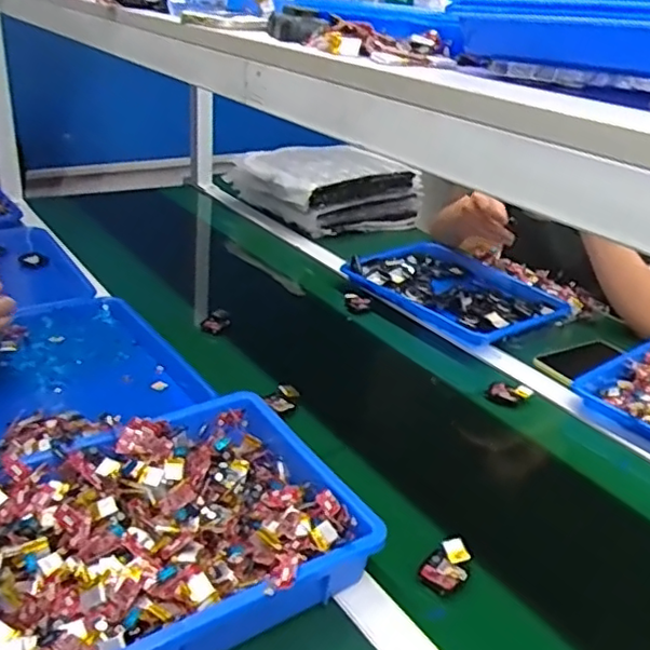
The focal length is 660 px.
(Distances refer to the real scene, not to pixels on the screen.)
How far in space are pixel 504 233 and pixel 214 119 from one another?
76.3 centimetres

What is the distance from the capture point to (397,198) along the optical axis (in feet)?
4.421

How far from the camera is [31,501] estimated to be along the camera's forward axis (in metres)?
0.558

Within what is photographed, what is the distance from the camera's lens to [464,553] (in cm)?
59.1

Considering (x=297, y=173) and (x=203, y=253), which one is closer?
(x=297, y=173)

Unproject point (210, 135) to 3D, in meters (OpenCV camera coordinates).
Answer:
(-0.255, -0.420, 1.457)

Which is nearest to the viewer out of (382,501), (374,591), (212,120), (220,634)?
(220,634)

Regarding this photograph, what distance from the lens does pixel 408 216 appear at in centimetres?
140.0

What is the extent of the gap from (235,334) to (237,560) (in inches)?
35.17

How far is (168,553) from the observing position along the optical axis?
1.716 ft

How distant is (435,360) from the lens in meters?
0.948

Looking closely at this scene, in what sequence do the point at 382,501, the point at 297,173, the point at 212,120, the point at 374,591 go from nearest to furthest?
1. the point at 374,591
2. the point at 382,501
3. the point at 297,173
4. the point at 212,120

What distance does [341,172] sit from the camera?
128.6cm

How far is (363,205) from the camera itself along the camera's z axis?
1299mm

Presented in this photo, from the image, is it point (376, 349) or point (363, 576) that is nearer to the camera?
point (363, 576)

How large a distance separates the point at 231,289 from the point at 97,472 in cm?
89.3

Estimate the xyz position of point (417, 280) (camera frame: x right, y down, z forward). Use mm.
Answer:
(154, -75, 1095)

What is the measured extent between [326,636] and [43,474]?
280mm

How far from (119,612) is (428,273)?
0.780 metres

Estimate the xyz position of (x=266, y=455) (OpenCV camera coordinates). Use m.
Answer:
(-0.060, 0.132, 0.665)

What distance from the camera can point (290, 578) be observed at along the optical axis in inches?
19.11

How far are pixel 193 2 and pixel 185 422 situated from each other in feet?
1.417

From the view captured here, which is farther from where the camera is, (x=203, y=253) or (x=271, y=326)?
(x=203, y=253)
